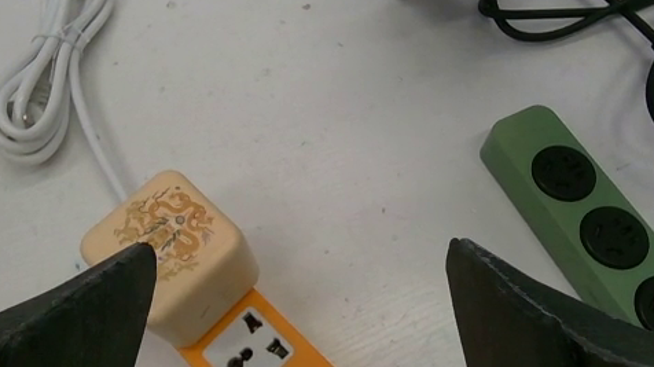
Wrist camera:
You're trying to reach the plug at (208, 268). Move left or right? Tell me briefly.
Confirmed: left.
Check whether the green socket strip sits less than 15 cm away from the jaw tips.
no
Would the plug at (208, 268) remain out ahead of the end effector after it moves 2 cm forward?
yes
